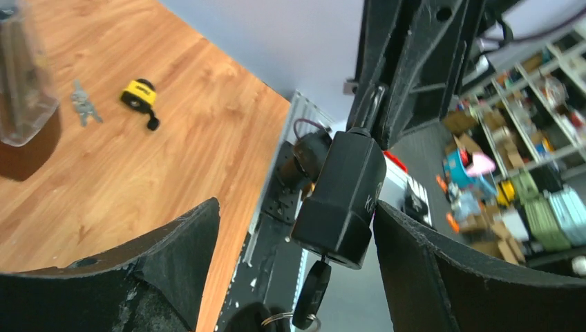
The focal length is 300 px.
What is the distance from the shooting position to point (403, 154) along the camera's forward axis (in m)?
3.149

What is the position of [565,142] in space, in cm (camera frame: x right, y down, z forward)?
(316.6, -30.8, 349.7)

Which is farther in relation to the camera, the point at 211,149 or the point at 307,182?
the point at 307,182

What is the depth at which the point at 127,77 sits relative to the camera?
1.663 ft

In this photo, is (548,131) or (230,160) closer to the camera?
(230,160)

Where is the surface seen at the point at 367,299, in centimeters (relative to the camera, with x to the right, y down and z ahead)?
(14.1, 26.8, 60.9)

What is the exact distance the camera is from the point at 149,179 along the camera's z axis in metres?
0.447

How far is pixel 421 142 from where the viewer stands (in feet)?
12.002

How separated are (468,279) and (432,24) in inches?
5.50

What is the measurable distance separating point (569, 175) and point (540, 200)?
53.5 centimetres

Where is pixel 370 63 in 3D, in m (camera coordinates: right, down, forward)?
(0.038, -0.056, 0.158)

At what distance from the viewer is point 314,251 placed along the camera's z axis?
0.358 ft

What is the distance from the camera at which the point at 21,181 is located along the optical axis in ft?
1.135

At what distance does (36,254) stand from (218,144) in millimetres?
308

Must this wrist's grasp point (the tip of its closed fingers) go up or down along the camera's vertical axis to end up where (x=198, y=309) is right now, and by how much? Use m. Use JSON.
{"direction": "down", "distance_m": 0.036}

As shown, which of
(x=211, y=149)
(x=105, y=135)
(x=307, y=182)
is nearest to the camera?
(x=105, y=135)

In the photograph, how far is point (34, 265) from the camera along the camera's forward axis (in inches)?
12.57

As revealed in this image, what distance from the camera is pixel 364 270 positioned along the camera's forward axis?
0.648m

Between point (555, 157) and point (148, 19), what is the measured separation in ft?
14.481

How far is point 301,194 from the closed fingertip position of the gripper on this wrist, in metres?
0.487

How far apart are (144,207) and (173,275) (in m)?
0.381

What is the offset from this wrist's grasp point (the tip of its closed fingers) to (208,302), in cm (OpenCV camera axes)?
(-12.4, 16.9, 26.4)

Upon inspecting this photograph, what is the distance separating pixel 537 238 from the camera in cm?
318.3

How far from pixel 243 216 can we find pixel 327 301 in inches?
8.61

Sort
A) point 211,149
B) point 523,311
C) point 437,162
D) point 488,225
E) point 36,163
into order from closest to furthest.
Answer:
1. point 523,311
2. point 36,163
3. point 211,149
4. point 488,225
5. point 437,162

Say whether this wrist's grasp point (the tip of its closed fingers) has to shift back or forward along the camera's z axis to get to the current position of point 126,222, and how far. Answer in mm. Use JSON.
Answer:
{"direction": "forward", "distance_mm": 247}

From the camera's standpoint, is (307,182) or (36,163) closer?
(36,163)
